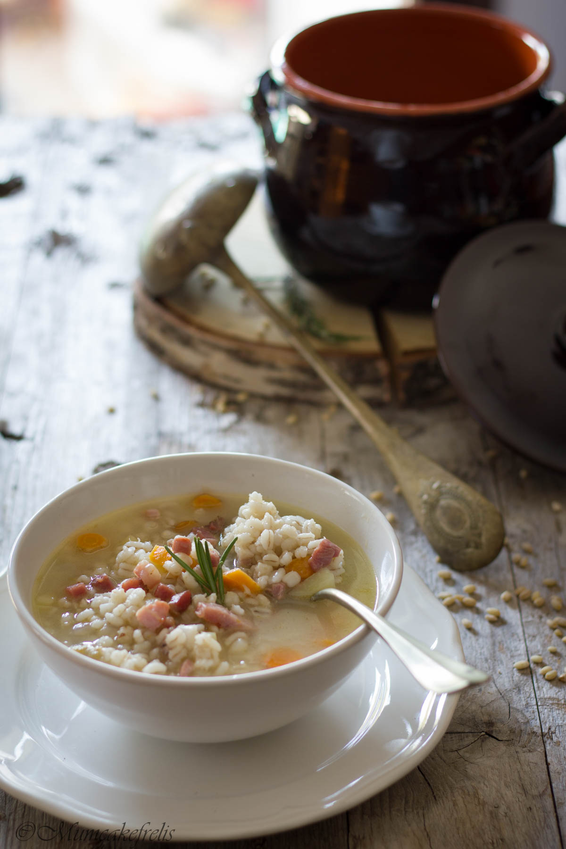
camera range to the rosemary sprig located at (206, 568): 52.6 cm
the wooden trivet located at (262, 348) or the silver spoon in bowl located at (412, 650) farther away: The wooden trivet
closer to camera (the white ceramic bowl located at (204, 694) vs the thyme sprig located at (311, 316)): The white ceramic bowl
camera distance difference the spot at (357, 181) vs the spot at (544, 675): 14.4 cm
